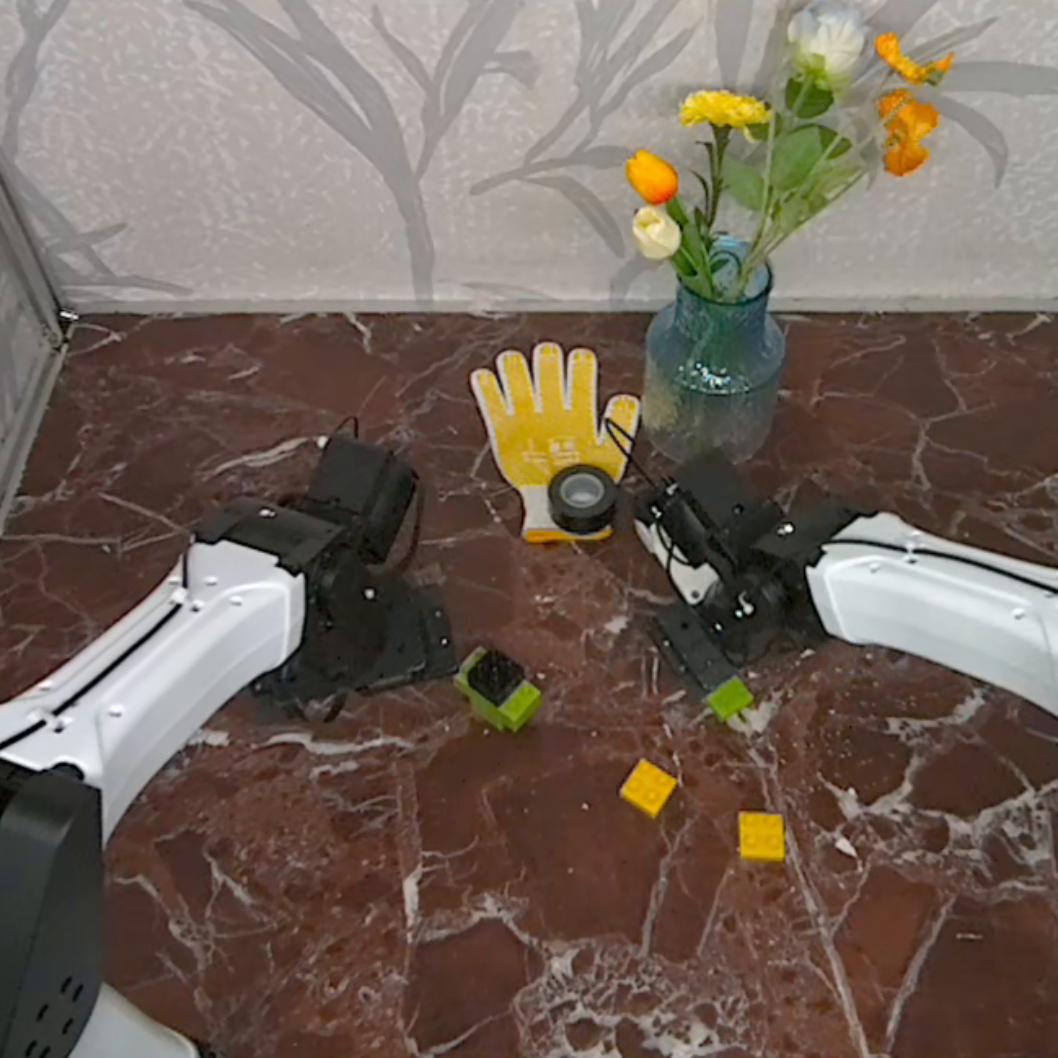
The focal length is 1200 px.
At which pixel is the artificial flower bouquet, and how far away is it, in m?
(765, 176), 0.968 m
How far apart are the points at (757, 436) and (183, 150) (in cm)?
60.1
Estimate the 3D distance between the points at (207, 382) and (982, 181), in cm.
78.3
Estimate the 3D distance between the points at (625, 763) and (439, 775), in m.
0.144
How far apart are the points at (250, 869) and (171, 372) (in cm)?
51.6
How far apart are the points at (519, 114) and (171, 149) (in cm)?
32.9
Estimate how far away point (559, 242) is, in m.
1.214
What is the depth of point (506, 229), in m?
1.201
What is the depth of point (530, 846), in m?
0.884
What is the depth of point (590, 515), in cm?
104.6
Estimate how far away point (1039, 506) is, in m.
1.081
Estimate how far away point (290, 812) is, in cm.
90.3
